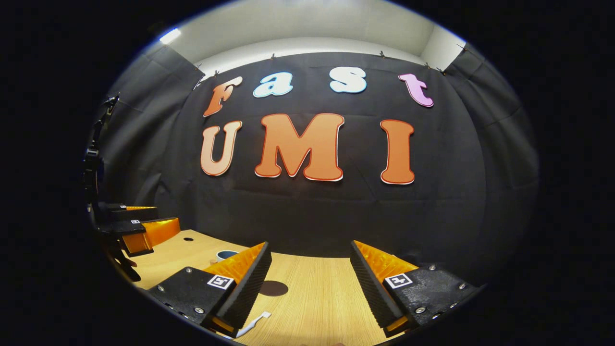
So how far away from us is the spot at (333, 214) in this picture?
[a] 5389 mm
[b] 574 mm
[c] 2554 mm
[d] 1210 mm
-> b
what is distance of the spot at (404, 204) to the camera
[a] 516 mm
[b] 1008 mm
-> a
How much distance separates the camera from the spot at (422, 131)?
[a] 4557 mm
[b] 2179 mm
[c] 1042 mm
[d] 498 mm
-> d
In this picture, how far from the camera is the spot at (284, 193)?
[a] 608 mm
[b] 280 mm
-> a
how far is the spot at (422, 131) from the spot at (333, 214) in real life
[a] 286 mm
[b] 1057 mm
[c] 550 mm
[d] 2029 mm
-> c
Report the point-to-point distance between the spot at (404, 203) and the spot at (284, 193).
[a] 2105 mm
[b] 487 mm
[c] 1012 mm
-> b
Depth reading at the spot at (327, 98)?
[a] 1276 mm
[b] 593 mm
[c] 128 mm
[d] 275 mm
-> b
